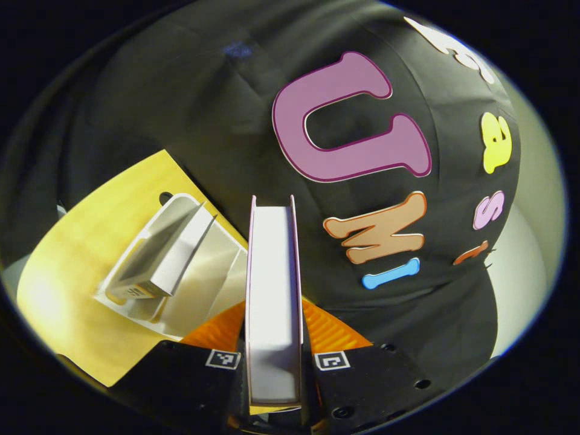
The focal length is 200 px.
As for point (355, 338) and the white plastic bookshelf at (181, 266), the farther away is the white plastic bookshelf at (181, 266).
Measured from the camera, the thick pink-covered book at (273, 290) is 106 millimeters away.
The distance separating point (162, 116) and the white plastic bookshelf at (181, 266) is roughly 443 millimeters.
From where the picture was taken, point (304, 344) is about 76 millimeters away.
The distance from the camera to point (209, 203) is 610 millimeters.
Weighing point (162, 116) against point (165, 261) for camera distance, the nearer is point (165, 261).
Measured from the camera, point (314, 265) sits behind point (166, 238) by 483 millimeters.
